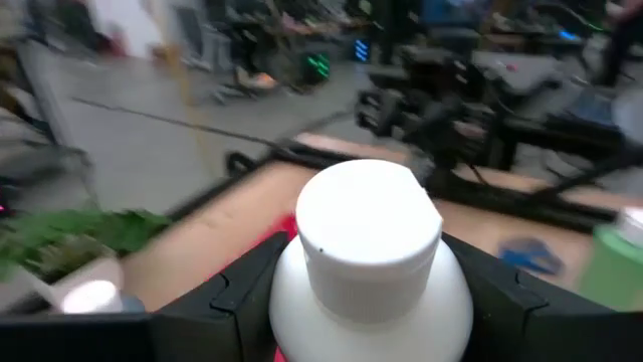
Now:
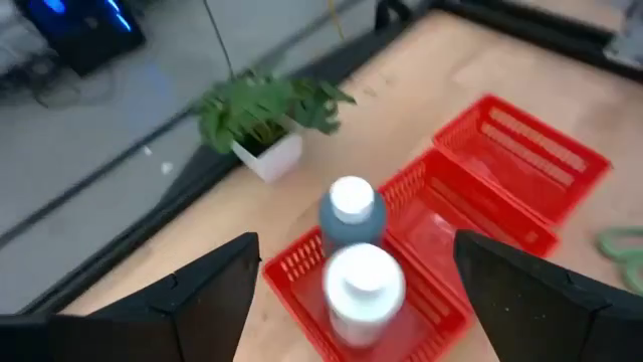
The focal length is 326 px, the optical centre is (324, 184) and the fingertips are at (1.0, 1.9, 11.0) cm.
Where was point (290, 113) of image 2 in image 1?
[94, 234]
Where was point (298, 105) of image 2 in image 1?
[106, 228]
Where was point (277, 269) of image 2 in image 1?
out of view
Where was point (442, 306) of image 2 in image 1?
out of view
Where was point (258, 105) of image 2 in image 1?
[50, 226]
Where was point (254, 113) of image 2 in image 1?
[43, 234]
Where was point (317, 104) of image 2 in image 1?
[128, 226]
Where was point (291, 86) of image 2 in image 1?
[99, 212]
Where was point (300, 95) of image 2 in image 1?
[109, 219]
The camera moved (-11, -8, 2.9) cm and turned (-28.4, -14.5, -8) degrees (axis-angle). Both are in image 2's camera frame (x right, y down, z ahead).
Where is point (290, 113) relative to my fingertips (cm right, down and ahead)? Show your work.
In image 1: (94, 234)
Lens distortion: small
Without the rotation = (94, 234) rotated by (28.4, 14.5, 8) degrees = (198, 45)
Shift in x = 198 - 290 = -92 px
Pixels from centre = 198 - 324 = -126 px
Depth = (focal length * move right - pixels from centre * move ahead) / shift = (326 * (-11) - (-126) * 2.9) / (-92) = (-3586 - (-365.4)) / (-92) = -3220.6 / (-92) = 35.0 cm
Right of the camera = (x - centre x) * depth / focal length = (290 - 324) * 35.0 / 326 = -3.7 cm
Down from the camera = (y - centre y) * depth / focal length = (113 - 184) * 35.0 / 326 = -7.6 cm
From the fingertips = (right, down, depth) - fingertips = (-3.7, -7.6, 35.0) - (1.0, 1.9, 11.0) = (-4.7, -9.5, 24.0) cm
Between the fingers? no
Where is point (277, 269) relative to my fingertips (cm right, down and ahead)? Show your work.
In image 1: out of view, so can't triangulate
Depth ≈ 31.3 cm
Right of the camera = (x - centre x) * depth / focal length = (277 - 324) * 31.3 / 326 = -4.5 cm
Down from the camera = (y - centre y) * depth / focal length = (269 - 184) * 31.3 / 326 = 8.2 cm
From the fingertips = (right, down, depth) - fingertips = (-4.5, 8.2, 31.3) - (1.0, 1.9, 11.0) = (-5.5, 6.3, 20.3) cm
Between the fingers? no
